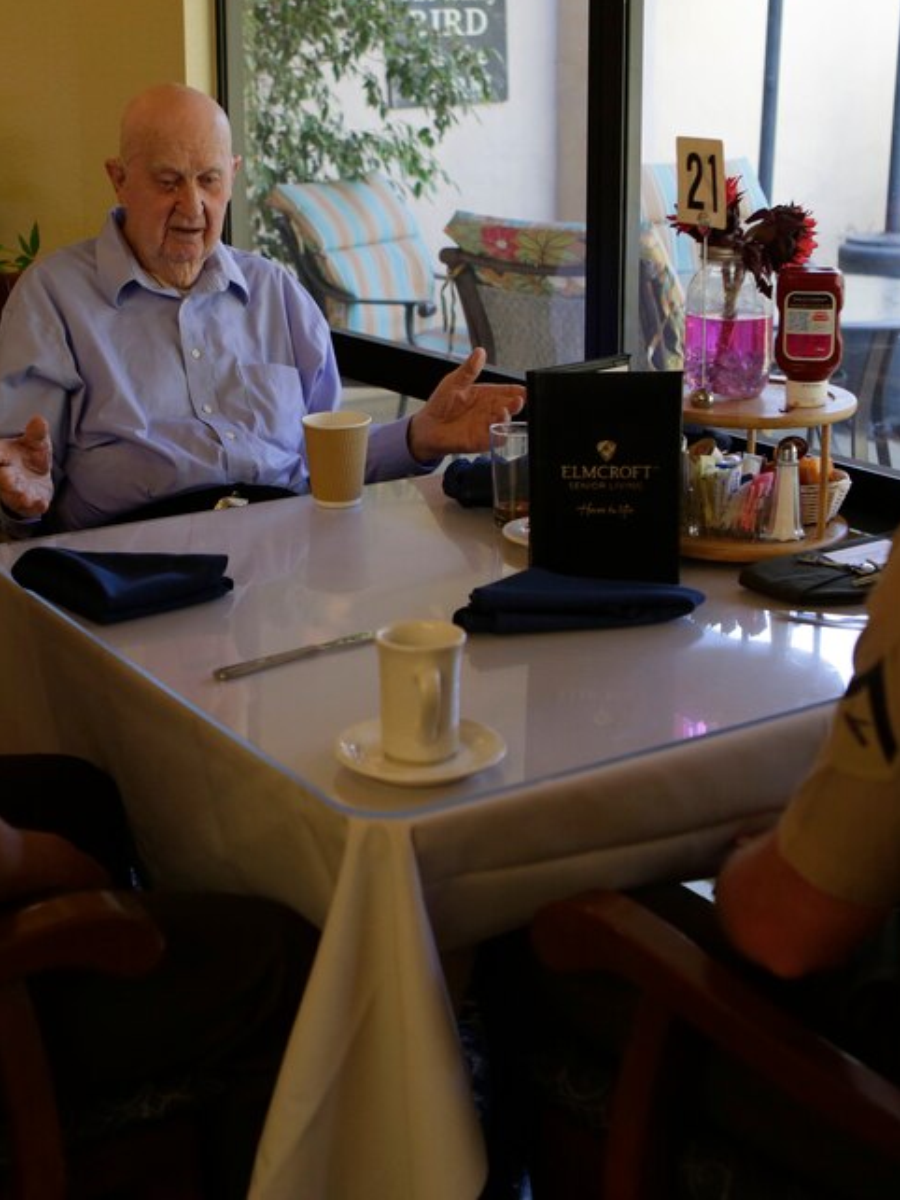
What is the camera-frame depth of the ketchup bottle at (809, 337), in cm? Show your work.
Edges: (811, 265), (805, 409)
Actual span parallel to the image plane ≈ 16.1 cm
Span in the image = √((811 - 805)² + (409 - 265)²) = 144 px
Focal length ≈ 1760 px
Distance from the camera = focal length × actual span / span in the image = 1760 × 16.1 / 144 = 196.8 cm
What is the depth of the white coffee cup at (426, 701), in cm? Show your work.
Edges: (420, 619), (420, 766)
Actual span parallel to the image plane ≈ 11.4 cm
Span in the image = 766 - 619 = 147 px
Distance from the camera = focal length × actual span / span in the image = 1760 × 11.4 / 147 = 136.5 cm
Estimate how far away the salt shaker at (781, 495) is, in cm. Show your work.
Edges: (783, 439), (782, 542)
Actual span parallel to the image plane ≈ 11.3 cm
Span in the image = √((783 - 782)² + (542 - 439)²) = 103 px
Distance from the camera = focal length × actual span / span in the image = 1760 × 11.3 / 103 = 193.1 cm
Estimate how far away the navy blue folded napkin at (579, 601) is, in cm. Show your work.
Edges: (456, 610), (703, 595)
Actual span parallel to the image plane ≈ 23.9 cm
Span in the image = √((703 - 456)² + (610 - 595)²) = 247 px
Distance from the camera = focal length × actual span / span in the image = 1760 × 23.9 / 247 = 170.3 cm
